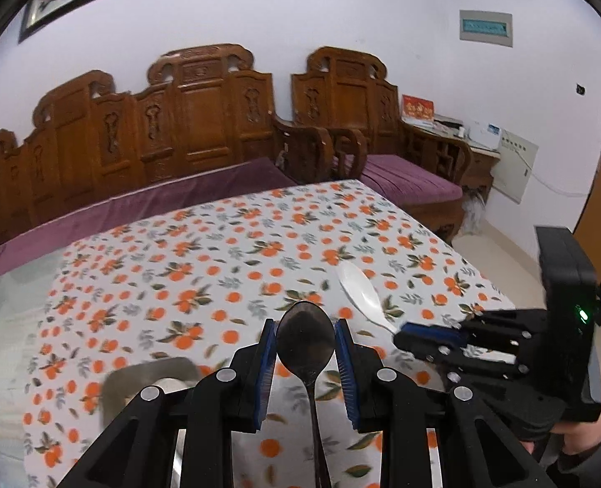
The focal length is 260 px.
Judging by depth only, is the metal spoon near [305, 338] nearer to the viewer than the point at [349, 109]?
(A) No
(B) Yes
B
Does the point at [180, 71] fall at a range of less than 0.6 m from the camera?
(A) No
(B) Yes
A
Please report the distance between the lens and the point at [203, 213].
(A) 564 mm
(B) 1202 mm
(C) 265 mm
A
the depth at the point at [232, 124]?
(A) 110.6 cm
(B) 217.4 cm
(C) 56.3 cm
A
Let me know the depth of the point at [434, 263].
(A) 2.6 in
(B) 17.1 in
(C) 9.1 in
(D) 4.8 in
B
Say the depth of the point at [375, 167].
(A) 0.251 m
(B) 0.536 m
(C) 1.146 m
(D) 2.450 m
C
